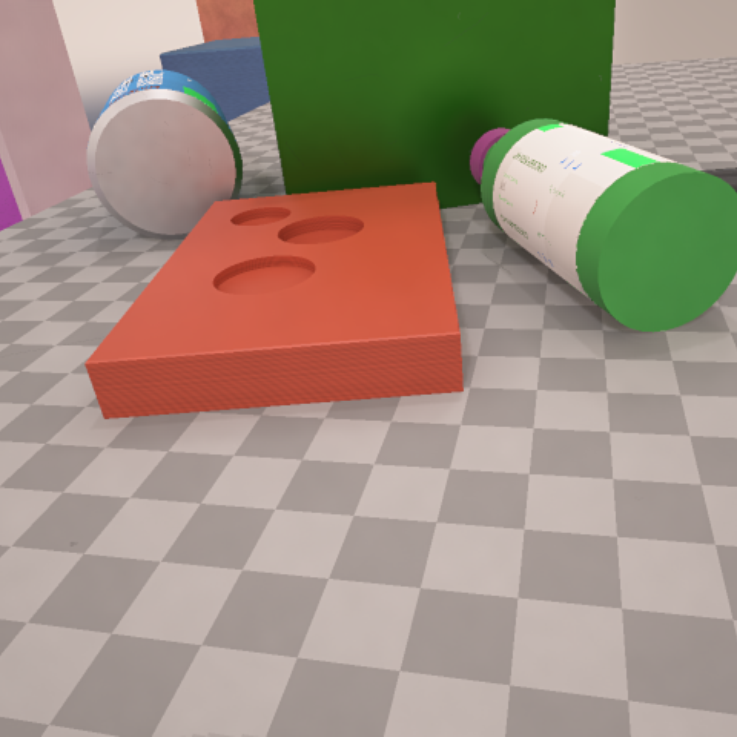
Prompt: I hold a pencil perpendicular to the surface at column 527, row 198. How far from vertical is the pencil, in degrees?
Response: 73 degrees

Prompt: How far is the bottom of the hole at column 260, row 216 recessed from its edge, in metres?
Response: 0.005 metres

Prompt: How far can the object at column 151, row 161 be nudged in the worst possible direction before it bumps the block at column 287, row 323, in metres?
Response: 0.008 metres

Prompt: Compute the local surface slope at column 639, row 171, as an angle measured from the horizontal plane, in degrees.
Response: 15 degrees

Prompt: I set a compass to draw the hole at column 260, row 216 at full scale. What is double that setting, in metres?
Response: 0.028 metres

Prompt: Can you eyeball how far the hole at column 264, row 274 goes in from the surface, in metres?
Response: 0.004 metres

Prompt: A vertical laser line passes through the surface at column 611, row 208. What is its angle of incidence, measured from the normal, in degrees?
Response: 49 degrees

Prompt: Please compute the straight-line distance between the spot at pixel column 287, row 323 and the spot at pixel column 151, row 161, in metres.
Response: 0.176 metres

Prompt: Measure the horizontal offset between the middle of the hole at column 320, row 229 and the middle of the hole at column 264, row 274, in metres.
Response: 0.050 metres

